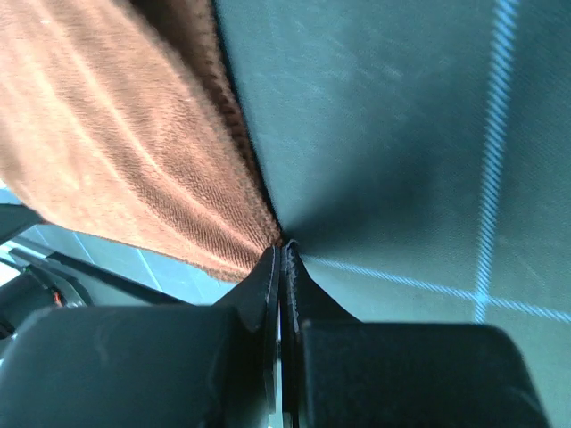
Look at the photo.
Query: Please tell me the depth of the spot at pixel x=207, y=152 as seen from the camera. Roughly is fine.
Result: 5 inches
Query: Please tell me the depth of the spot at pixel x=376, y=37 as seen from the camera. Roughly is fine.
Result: 3 inches
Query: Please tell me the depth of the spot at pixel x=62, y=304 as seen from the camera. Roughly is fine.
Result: 17 inches
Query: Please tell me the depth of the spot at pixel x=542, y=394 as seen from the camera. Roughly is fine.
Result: 5 inches
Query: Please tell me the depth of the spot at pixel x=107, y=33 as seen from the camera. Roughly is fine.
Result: 5 inches
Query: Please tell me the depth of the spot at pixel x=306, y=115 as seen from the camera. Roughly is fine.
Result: 4 inches
